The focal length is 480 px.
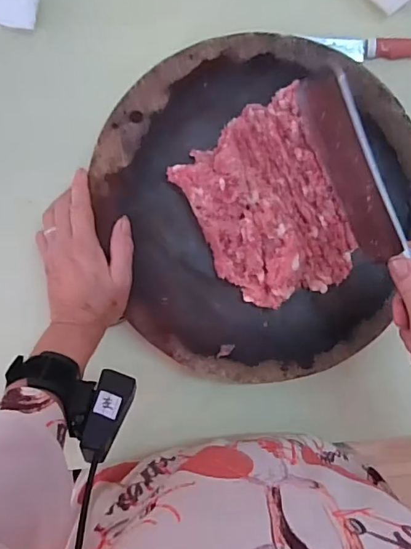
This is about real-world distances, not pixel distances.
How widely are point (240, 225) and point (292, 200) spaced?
59 mm

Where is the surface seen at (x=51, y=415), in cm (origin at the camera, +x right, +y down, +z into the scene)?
(-11.4, 10.4, 35.7)

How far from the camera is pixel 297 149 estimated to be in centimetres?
45.5

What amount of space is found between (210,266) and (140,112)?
0.161 meters

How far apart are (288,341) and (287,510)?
0.197 metres

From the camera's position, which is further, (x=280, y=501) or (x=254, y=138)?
(x=254, y=138)

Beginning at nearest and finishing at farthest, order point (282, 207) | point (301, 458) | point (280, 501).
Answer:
1. point (280, 501)
2. point (301, 458)
3. point (282, 207)

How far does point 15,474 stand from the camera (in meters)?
0.314

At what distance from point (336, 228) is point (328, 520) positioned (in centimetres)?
26.5

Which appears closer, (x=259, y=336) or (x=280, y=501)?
(x=280, y=501)

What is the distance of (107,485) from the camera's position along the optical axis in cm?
44.9

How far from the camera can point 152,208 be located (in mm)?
457

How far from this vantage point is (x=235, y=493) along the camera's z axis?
31.0 centimetres

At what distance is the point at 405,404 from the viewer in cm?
53.3

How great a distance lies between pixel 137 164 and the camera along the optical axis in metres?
0.458

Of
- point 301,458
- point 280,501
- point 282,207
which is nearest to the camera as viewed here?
point 280,501

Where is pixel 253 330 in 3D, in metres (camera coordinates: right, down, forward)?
(0.047, 0.055, 0.465)

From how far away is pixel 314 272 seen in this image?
0.463 m

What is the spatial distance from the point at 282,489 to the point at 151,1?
1.844 feet

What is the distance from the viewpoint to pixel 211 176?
1.386ft

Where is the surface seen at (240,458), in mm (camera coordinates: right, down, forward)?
(27, 143, 373)

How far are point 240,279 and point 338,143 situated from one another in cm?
14.6
